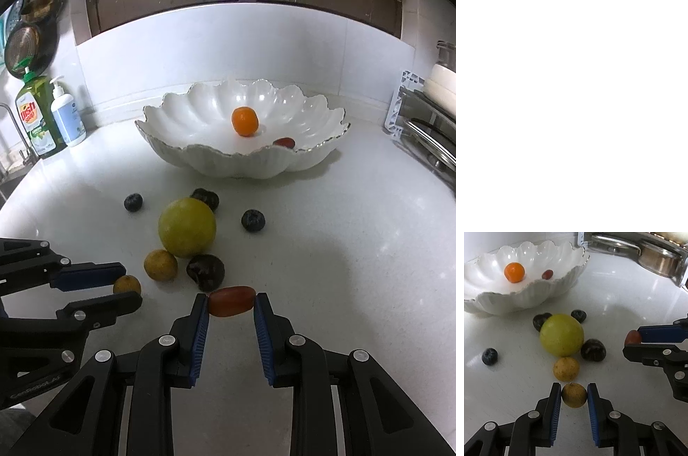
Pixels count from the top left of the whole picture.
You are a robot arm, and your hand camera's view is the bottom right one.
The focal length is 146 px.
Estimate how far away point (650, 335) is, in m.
0.140
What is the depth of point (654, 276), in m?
0.358
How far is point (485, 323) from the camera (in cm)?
20.8
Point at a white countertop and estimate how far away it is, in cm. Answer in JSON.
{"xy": [635, 303], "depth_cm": 25.4}
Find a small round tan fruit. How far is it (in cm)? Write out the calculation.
Pixel: (574, 395)
Opposite edges: (573, 408), (575, 382)
Size in the image = √((575 − 573)² + (408 − 382)²) = 26 px
True size ≈ 2.2 cm
Distance from the camera = focal length × true size / size in the image = 146 × 2.2 / 26 = 12.4 cm
